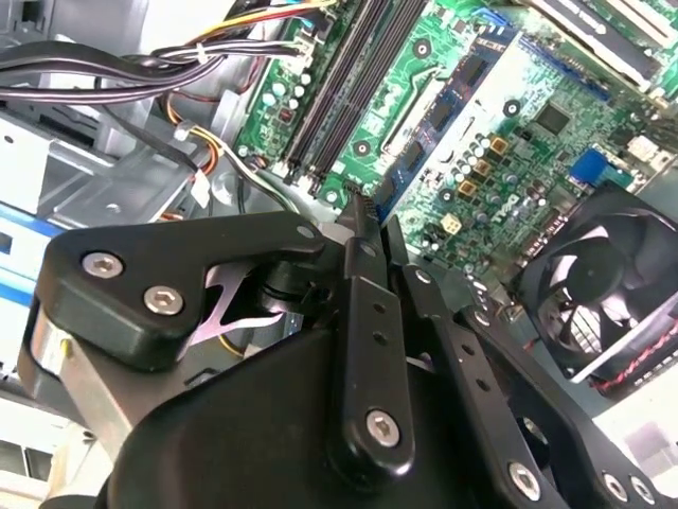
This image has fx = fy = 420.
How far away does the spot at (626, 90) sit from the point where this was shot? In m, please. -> approximately 0.220 m
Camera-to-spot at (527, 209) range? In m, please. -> approximately 0.323 m
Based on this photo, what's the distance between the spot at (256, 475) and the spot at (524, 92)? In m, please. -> approximately 0.294 m
